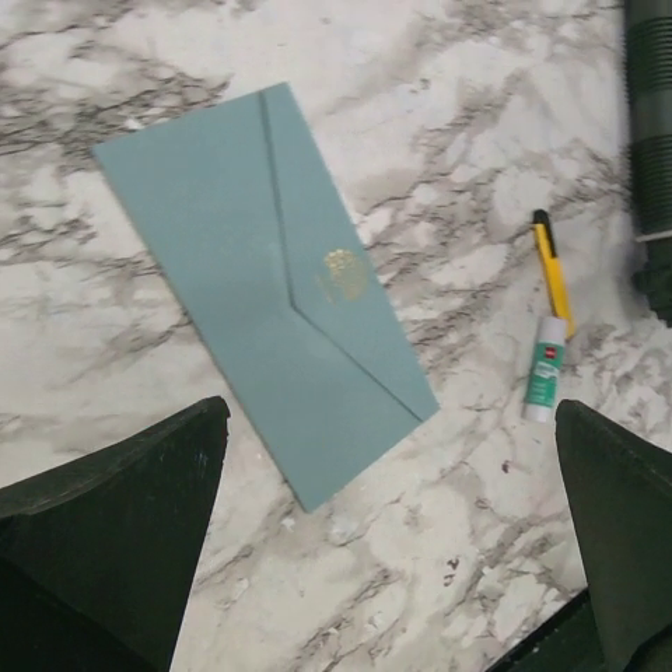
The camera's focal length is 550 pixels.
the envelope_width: 10.8 cm
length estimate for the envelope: 22.1 cm
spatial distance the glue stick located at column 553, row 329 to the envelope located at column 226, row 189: 26.1 cm
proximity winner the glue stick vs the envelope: the envelope
